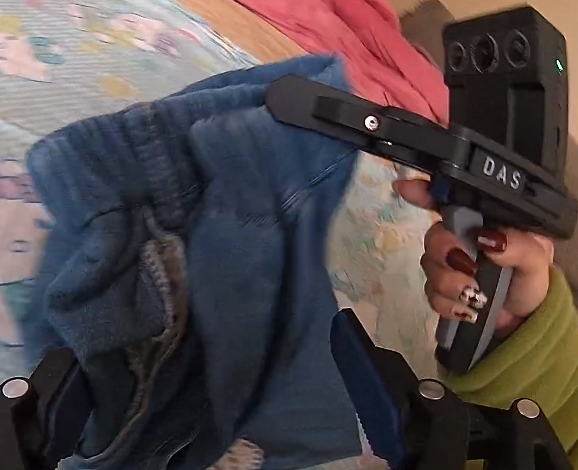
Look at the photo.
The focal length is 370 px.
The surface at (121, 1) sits 33.4 cm from the camera.
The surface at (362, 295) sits 35.0 cm from the camera.
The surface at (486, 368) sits 21.8 cm from the camera.
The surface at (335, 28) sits 90.0 cm from the camera.
